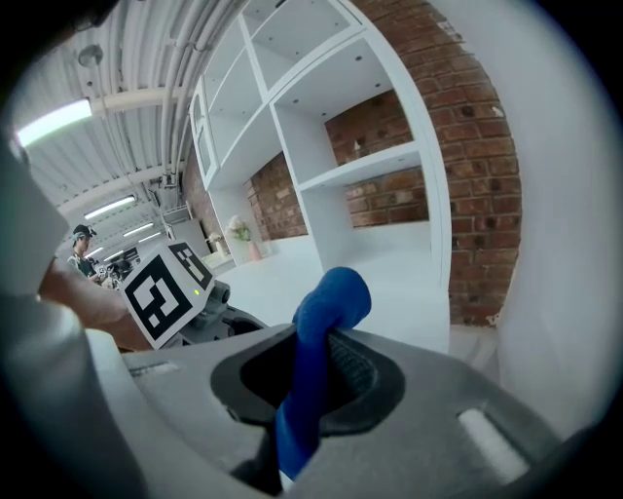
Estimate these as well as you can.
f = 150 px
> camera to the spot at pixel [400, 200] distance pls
Estimated at 46.1 cm.
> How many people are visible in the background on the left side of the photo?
One person
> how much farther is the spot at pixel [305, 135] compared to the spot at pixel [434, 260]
Close to 14.7 cm.
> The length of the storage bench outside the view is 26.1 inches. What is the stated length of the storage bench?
26.1 inches
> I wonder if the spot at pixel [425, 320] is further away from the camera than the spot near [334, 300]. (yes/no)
Yes
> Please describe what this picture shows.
A wide-angle view from a gripper shows a blue object held between its jaws in front of white shelving set against a brick wall, with a black-and-white patterned marker cube and a person to the left.
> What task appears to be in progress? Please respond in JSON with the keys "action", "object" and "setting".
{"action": "holding an object in a gripper", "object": "blue item", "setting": "in front of a white shelving unit"}
